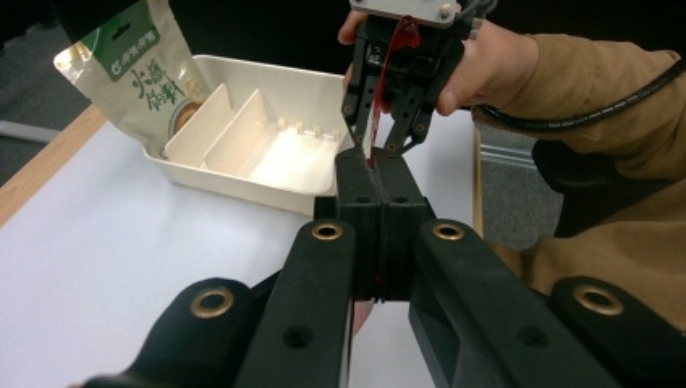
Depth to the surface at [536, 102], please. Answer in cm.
Estimated at 30.9 cm.
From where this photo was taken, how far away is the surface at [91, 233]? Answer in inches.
It's about 15.0 in away.
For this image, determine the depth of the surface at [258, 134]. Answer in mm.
Approximately 455 mm.
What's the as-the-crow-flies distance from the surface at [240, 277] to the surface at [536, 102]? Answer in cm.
It's about 31.9 cm.
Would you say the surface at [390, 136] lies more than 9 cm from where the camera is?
yes
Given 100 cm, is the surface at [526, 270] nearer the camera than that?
yes
